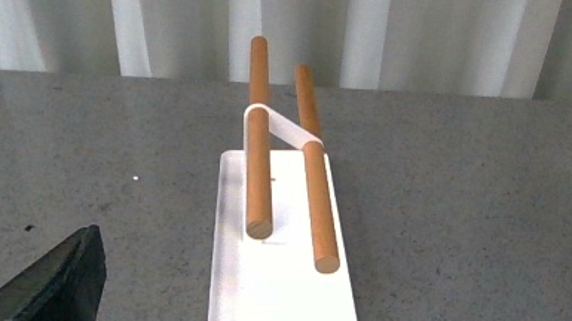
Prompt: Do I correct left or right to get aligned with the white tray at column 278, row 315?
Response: Left

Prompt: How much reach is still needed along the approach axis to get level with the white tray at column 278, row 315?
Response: Approximately 9.0 inches

